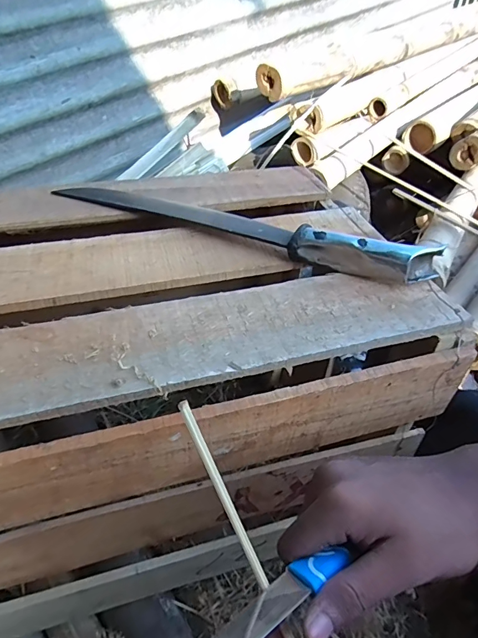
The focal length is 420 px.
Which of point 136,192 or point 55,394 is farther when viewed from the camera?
point 136,192

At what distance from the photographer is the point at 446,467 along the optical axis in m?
0.249

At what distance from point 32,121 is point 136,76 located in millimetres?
263

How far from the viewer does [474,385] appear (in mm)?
715

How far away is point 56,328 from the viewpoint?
1.039 feet

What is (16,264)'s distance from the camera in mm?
381

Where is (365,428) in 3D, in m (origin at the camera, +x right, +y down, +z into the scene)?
(0.112, 0.096, 0.372)

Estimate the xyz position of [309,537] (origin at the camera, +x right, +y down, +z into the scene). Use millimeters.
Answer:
(38, 117, 226)

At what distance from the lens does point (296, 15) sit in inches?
47.16

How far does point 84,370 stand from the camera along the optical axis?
28.7 centimetres

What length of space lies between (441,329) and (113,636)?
47.4 centimetres

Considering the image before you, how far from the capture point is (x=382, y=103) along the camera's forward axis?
934 mm

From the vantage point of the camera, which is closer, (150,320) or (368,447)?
(150,320)

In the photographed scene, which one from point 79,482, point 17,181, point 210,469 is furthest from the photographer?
point 17,181

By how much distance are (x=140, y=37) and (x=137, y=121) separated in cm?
17.0

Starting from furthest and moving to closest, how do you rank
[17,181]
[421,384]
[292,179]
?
[17,181] → [292,179] → [421,384]

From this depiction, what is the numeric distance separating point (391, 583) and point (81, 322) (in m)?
0.260

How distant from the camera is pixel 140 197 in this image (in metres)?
0.468

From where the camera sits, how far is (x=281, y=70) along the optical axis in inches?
36.36

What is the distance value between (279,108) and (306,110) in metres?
0.254

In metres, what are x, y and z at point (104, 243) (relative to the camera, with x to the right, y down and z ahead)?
(-0.131, -0.073, 0.412)

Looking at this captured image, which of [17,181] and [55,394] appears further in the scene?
[17,181]

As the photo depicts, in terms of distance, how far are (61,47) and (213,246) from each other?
2.290 feet
